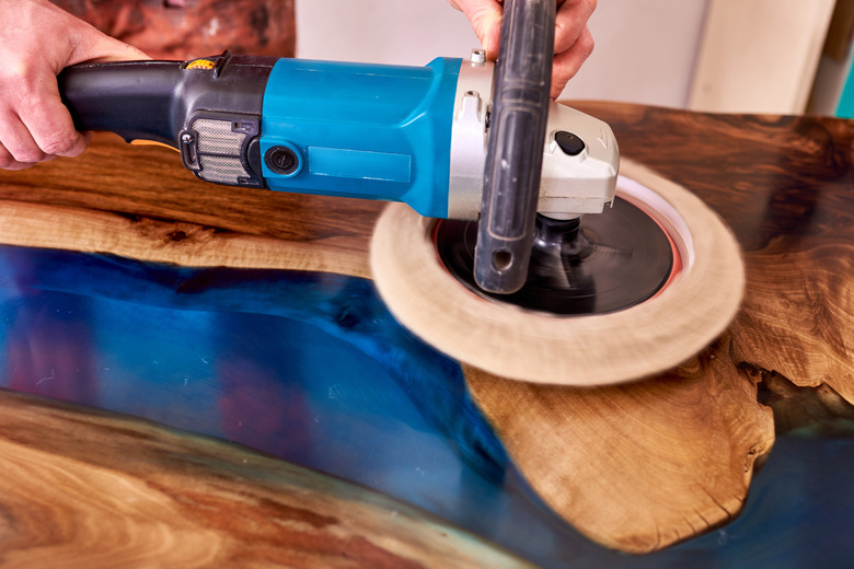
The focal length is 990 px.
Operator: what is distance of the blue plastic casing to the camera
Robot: About 26.2 inches.
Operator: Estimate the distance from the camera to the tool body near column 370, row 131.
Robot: About 26.2 inches.
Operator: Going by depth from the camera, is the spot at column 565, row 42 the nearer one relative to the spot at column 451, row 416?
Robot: No.
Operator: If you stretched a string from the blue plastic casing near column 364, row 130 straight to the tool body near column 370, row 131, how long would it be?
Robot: About 0.2 inches.
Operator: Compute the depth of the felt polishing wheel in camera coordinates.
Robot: About 25.4 inches.
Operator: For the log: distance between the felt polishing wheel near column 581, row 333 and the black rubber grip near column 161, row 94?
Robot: About 13.3 inches.
